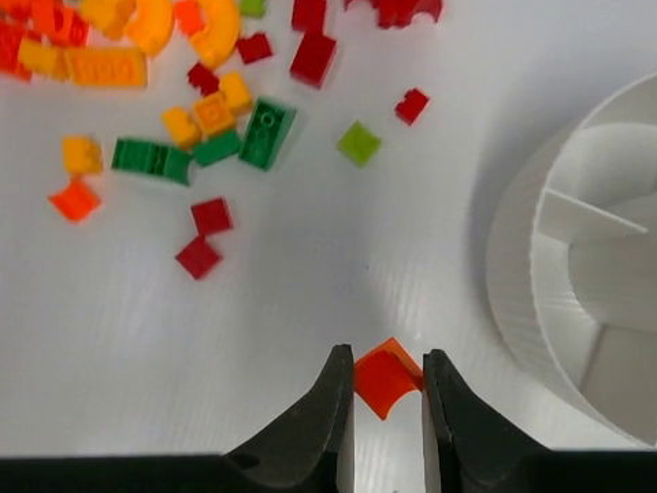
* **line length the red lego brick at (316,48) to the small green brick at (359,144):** 0.05 m.
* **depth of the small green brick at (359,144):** 0.27 m.
